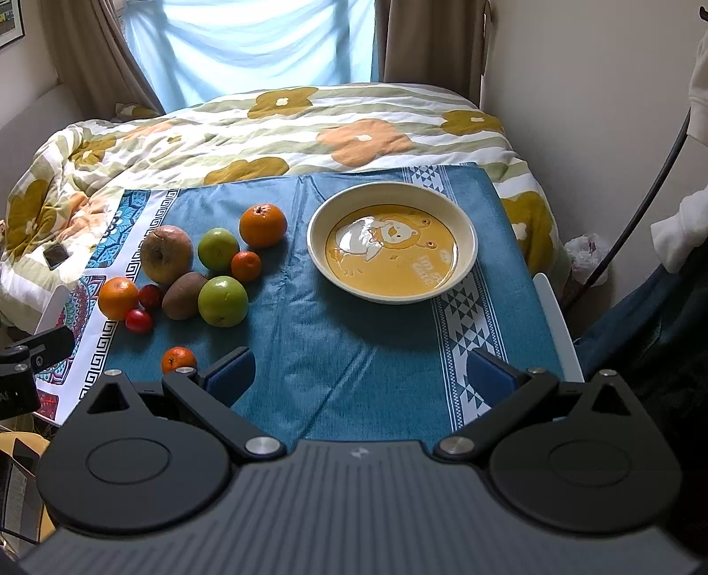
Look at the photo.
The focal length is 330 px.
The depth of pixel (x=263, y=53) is one thousand three hundred fifty-three millimetres.
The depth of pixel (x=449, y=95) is one thousand two hundred forty-seven millimetres.
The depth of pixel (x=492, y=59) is one thousand one hundred sixty millimetres.
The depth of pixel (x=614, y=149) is six hundred forty-one millimetres.
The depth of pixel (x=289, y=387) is two hundred ninety-five millimetres.
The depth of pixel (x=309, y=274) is three hundred eighty-three millimetres.
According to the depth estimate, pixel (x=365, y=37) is one thousand three hundred fifty-six millimetres from the camera.
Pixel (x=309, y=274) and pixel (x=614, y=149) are eight hundred fifty-eight millimetres apart.
